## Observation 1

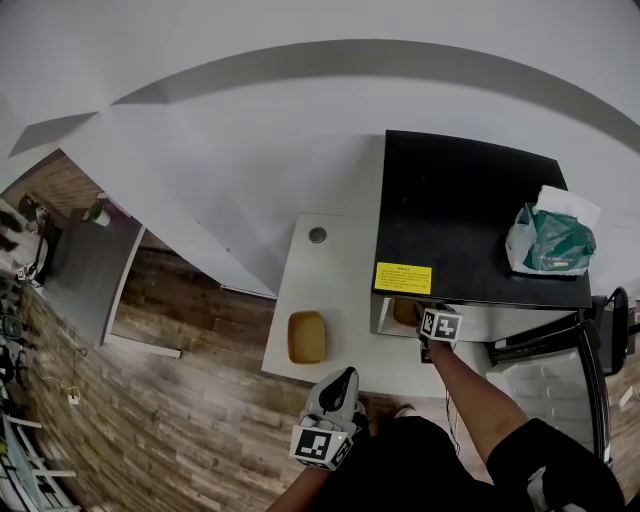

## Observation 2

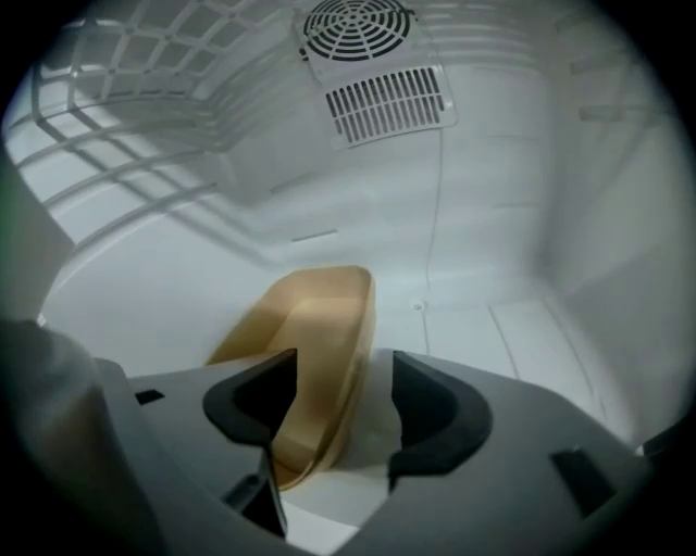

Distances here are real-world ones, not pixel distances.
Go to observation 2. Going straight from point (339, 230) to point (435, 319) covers 129 millimeters.
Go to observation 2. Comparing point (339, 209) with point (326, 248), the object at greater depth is point (326, 248).
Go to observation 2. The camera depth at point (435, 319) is 137 millimeters.
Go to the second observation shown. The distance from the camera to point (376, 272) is 186 millimeters.
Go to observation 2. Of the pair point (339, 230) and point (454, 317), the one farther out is point (339, 230).
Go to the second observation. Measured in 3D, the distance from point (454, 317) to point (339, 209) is 150 millimeters.
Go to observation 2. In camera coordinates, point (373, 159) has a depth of 122 millimeters.
